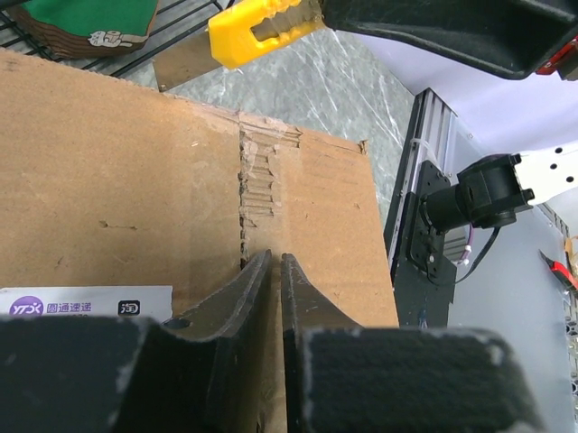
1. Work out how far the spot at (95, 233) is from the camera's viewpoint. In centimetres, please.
~11.8 cm
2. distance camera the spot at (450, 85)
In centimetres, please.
~68.0 cm
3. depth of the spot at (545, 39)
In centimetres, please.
~11.7 cm
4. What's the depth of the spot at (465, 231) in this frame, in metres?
~0.607 m
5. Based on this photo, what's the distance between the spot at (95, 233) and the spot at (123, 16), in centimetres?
~25.1 cm
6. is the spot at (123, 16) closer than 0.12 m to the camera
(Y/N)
N
